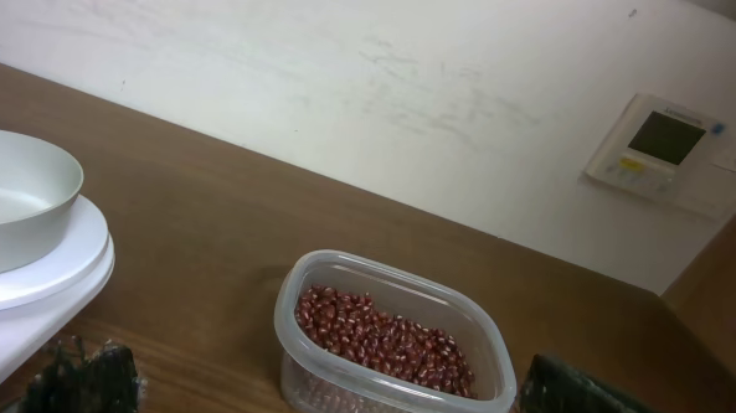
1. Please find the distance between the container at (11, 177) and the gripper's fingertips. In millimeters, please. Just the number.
316
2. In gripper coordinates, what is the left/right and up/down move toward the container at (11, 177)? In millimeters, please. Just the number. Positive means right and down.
-239, 21
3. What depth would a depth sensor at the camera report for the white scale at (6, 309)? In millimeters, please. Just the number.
239
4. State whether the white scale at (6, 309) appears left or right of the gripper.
left
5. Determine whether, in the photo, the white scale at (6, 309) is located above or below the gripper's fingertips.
above
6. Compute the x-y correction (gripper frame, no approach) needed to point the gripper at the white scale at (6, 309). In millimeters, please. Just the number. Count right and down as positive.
-198, 76
